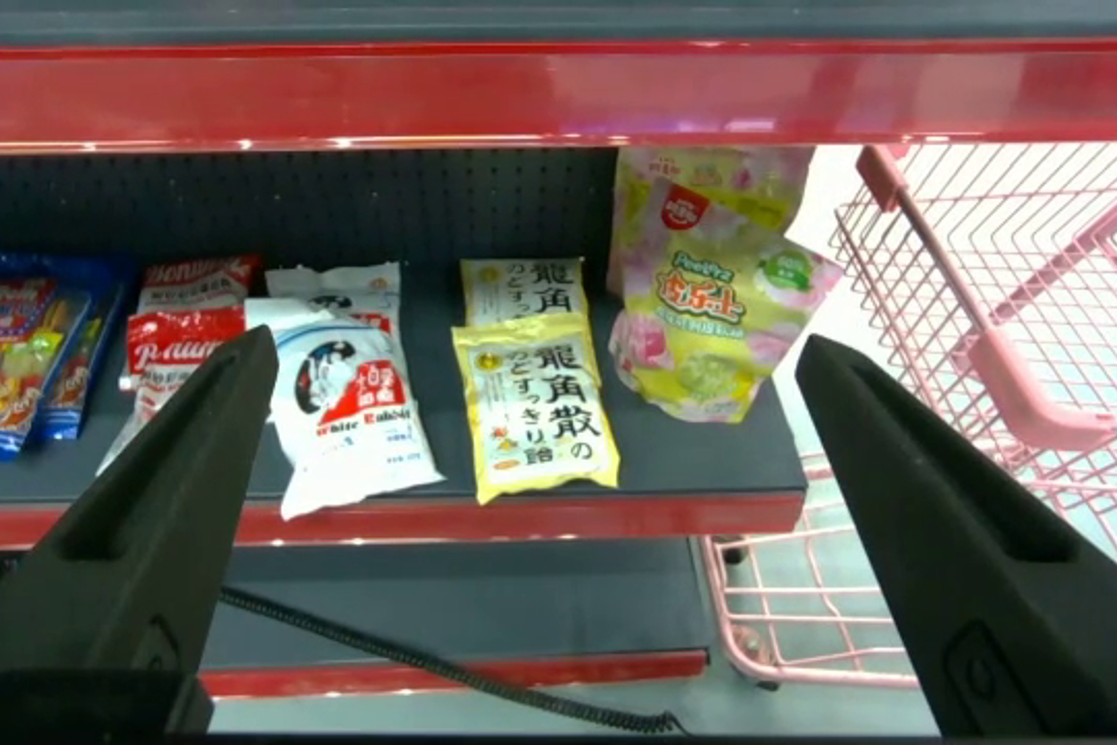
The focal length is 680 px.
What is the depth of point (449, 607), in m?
0.905
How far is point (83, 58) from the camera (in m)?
0.253
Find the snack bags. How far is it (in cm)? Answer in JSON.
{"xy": [534, 404], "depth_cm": 61.7}
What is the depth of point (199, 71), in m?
0.256
